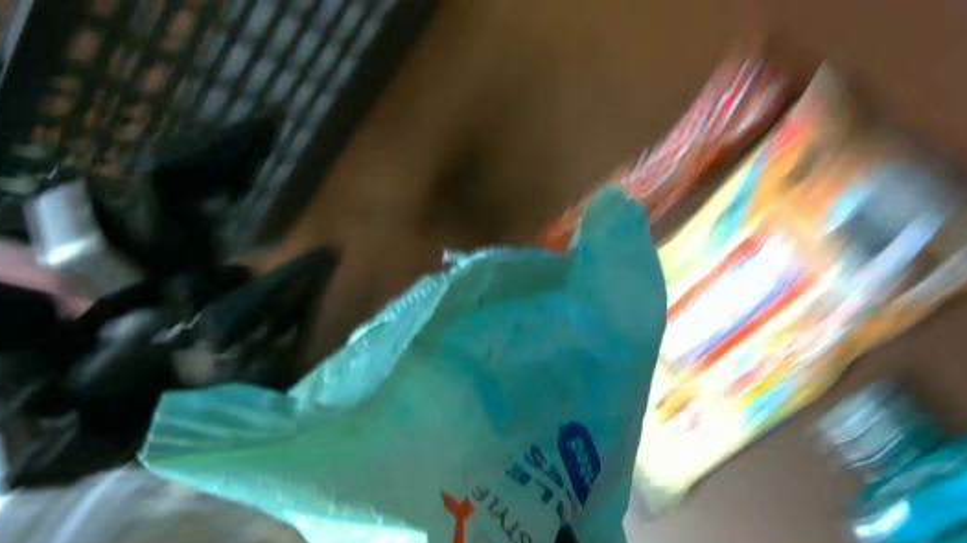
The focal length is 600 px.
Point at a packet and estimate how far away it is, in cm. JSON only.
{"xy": [838, 238], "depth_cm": 29.5}
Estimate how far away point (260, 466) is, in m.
0.068
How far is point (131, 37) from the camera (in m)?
0.377
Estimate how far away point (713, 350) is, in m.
0.330
